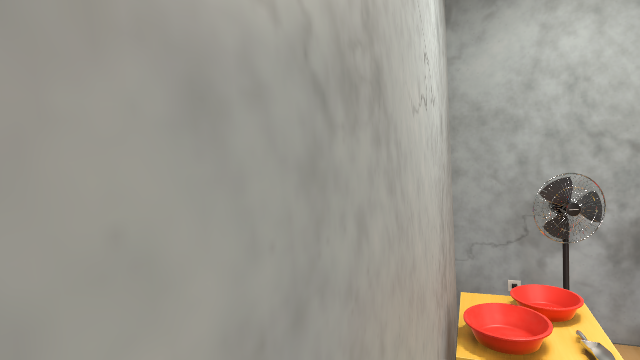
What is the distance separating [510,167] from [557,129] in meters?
0.379

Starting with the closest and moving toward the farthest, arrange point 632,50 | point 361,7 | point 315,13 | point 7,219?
point 7,219, point 315,13, point 361,7, point 632,50

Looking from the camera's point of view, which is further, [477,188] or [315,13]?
[477,188]

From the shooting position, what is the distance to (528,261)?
2.650 meters

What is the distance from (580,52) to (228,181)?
2912 millimetres

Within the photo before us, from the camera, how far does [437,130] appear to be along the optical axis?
1749 millimetres

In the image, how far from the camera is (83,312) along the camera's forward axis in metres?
0.151

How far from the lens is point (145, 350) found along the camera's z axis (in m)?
0.179

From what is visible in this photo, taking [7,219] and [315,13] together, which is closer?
[7,219]

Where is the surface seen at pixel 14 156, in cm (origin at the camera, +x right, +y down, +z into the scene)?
(-10.8, -0.8, 13.0)

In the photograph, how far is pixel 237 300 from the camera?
0.249 m

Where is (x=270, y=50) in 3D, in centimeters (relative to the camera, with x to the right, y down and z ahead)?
(-4.0, -10.5, 30.1)

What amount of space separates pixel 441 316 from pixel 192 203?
165.2 centimetres

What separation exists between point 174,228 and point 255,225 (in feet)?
0.262

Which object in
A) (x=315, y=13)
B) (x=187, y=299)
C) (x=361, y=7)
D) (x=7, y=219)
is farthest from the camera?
(x=361, y=7)

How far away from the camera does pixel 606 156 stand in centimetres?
241.5

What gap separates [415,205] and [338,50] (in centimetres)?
65.0

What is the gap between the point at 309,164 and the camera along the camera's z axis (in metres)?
0.366

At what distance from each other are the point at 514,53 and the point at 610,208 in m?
1.209

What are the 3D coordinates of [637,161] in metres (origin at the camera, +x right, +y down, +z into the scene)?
(2.021, -0.118, 2.357)

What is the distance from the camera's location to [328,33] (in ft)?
1.402

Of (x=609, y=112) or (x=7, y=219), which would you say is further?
(x=609, y=112)

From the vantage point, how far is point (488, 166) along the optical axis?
2686mm
